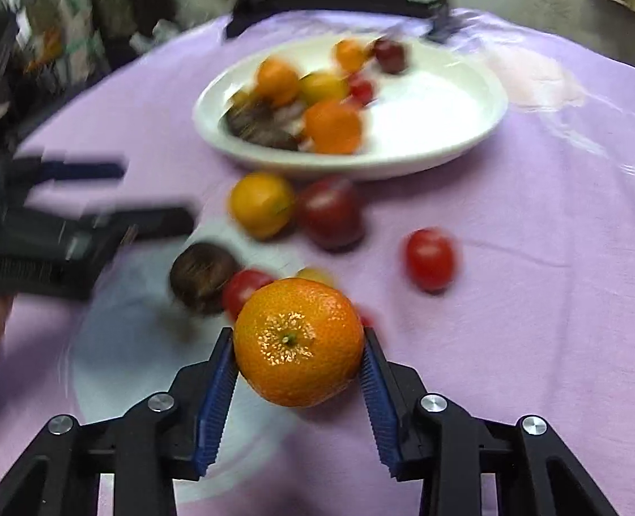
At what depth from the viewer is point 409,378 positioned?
0.290 feet

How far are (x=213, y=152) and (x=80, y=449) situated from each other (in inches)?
10.15

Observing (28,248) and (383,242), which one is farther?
(383,242)

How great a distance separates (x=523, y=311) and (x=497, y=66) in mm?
313

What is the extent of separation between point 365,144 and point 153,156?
0.191 m

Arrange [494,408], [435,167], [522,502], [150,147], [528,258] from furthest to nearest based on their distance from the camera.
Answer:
1. [150,147]
2. [435,167]
3. [528,258]
4. [494,408]
5. [522,502]

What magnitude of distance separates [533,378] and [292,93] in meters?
0.252

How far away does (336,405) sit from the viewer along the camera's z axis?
146mm

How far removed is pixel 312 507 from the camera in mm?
117

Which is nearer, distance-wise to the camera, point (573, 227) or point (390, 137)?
point (573, 227)

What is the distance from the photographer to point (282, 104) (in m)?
0.260

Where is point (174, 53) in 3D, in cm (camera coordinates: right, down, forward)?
(-23.3, -33.9, 47.0)

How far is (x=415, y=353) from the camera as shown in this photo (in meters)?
0.157

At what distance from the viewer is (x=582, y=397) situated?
12.3 centimetres

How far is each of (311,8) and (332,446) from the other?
0.588 metres

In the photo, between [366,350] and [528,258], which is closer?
[366,350]

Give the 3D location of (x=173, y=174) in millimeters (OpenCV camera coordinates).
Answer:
(-118, -68, 263)

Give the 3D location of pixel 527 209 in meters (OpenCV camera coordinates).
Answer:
(0.139, -0.031, 0.200)

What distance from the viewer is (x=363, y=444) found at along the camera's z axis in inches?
5.25

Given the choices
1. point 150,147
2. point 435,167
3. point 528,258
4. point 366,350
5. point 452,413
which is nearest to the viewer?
point 452,413

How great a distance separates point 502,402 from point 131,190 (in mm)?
298

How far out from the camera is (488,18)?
0.425 m

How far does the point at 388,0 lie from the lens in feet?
1.294
